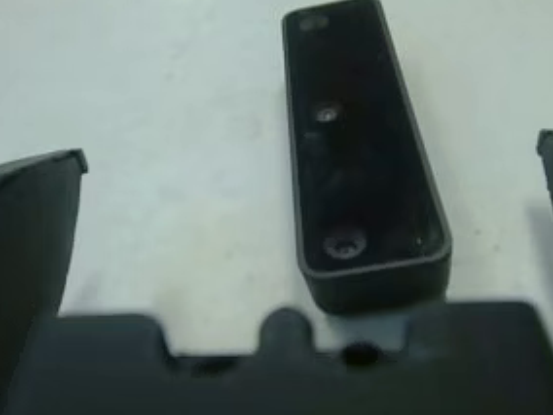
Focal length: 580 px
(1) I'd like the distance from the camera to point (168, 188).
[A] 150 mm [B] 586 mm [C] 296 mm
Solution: [A]
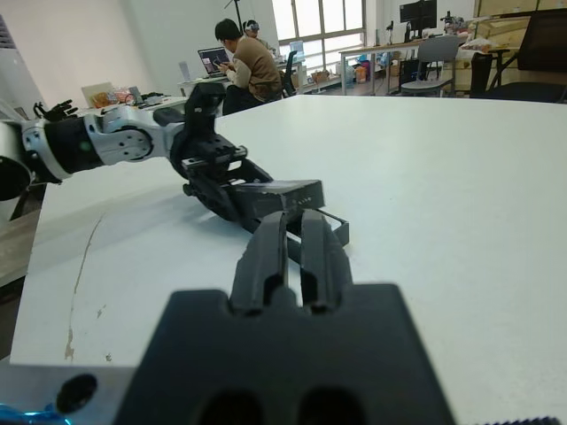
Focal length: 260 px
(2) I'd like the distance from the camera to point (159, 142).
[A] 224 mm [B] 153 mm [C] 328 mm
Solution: [C]
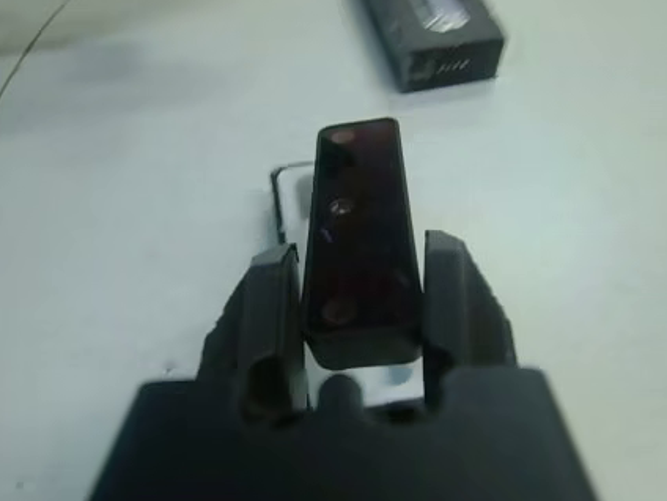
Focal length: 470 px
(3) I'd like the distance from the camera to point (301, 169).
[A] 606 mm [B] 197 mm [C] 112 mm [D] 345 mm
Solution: [B]
